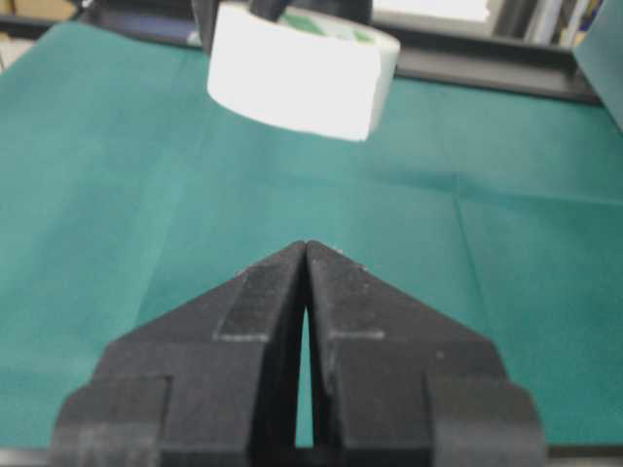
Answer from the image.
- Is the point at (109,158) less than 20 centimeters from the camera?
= Nope.
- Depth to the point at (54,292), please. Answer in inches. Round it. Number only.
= 17
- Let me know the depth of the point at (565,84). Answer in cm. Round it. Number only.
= 87
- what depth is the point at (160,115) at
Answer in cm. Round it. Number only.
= 64
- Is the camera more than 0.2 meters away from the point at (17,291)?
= Yep.
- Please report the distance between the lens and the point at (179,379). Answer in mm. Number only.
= 72
